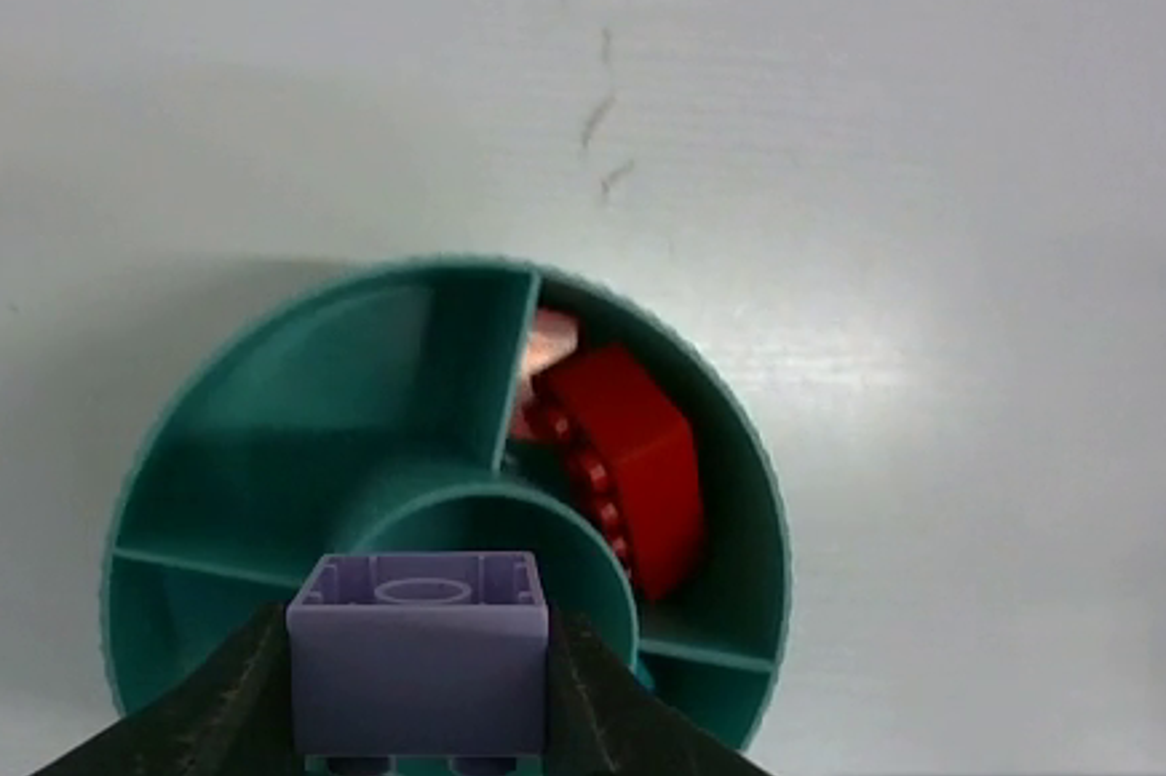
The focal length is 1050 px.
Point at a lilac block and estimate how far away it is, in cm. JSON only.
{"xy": [418, 651], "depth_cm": 12.7}
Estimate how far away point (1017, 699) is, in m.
0.356
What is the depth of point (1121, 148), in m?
0.330
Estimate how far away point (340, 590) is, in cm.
14.5
